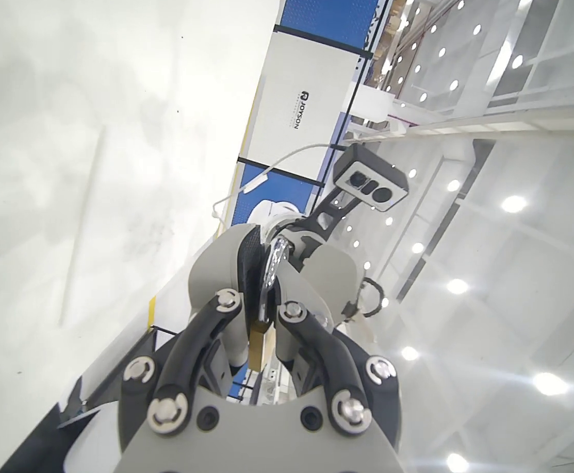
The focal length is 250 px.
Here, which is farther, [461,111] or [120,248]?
[461,111]

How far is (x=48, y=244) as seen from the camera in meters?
0.172

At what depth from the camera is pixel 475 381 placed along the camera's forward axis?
4.561m

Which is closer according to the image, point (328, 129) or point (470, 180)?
point (328, 129)

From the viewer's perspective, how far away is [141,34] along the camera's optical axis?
196mm

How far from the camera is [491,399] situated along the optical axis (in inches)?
170.94

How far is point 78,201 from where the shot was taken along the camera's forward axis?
190 mm

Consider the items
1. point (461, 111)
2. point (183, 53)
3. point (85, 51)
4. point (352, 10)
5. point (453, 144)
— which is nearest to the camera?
point (85, 51)

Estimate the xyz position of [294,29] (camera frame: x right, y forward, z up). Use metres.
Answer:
(0.078, 2.615, 2.184)

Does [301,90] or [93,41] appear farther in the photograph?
[301,90]

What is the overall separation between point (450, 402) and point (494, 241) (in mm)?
3281

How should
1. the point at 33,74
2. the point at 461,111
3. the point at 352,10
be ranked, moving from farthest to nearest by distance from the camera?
the point at 461,111
the point at 352,10
the point at 33,74

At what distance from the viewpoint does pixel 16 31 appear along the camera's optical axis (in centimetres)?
10.6

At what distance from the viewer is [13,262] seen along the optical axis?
146 millimetres

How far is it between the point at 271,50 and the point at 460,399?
665.1 centimetres

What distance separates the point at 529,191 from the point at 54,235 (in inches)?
242.46

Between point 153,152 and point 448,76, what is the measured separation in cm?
799.4

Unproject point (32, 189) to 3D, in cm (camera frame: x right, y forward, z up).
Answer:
(-17.2, 14.7, 3.3)

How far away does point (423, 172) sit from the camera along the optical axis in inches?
263.65

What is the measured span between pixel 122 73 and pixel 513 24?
24.002 ft

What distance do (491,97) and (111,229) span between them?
694.2 centimetres

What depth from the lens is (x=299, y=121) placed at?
2.978 meters

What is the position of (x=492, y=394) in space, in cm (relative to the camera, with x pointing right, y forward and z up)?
(369.3, 427.9, -282.9)
